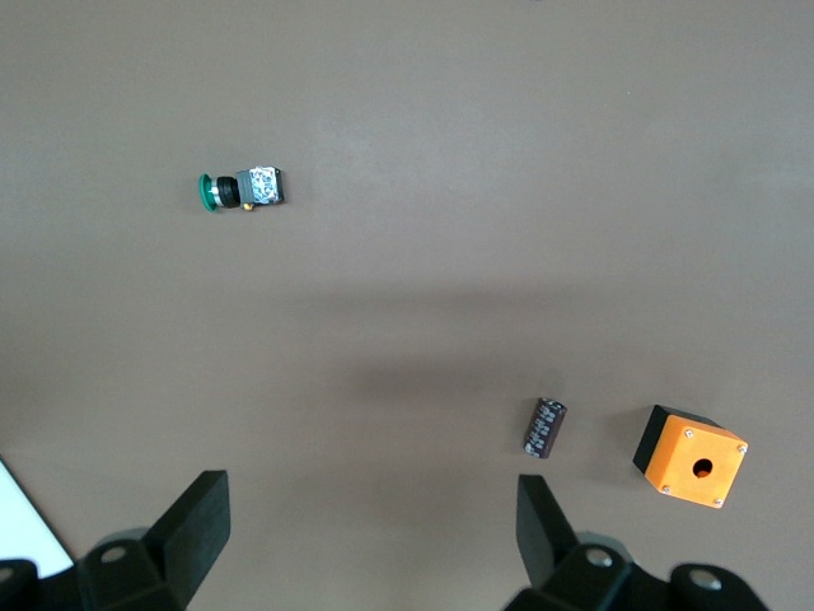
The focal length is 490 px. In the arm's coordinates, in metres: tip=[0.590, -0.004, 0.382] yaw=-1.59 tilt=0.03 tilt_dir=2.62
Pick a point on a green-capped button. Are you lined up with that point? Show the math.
Green-capped button: at (238, 190)
Spot straight below the gripper: (402, 312)
Offset right in the image ~ -0.165 m
Offset up in the image ~ 0.132 m
Image right, in the arm's axes = (cos(yaw), sin(yaw)) = (cos(-1.59), sin(-1.59)) = (-0.019, -1.000)
Image up, in the arm's axes = (-sin(yaw), cos(yaw)) = (1.000, -0.019)
Move = offset right * image right + offset up * image up = -0.165 * (-0.019, -1.000) + 0.132 * (1.000, -0.019) = (0.135, 0.162) m
New position = tip + move = (0.590, -0.004) + (0.135, 0.162) = (0.725, 0.158) m
Distance to move = sqrt(0.135**2 + 0.162**2) = 0.211 m
Lined up (within 0.02 m)? 0.211 >= 0.02, so no
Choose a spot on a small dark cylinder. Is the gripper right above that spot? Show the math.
Small dark cylinder: at (546, 425)
Spot straight below the gripper: (402, 312)
Offset right in the image ~ 0.155 m
Offset up in the image ~ -0.125 m
Image right, in the arm's axes = (cos(yaw), sin(yaw)) = (cos(-1.59), sin(-1.59)) = (-0.019, -1.000)
Image up, in the arm's axes = (-sin(yaw), cos(yaw)) = (1.000, -0.019)
Move = offset right * image right + offset up * image up = 0.155 * (-0.019, -1.000) + (-0.125) * (1.000, -0.019) = (-0.128, -0.153) m
New position = tip + move = (0.590, -0.004) + (-0.128, -0.153) = (0.462, -0.157) m
Distance to move = sqrt((-0.128)**2 + (-0.153)**2) = 0.199 m
Lined up (within 0.02 m)? 0.199 >= 0.02, so no
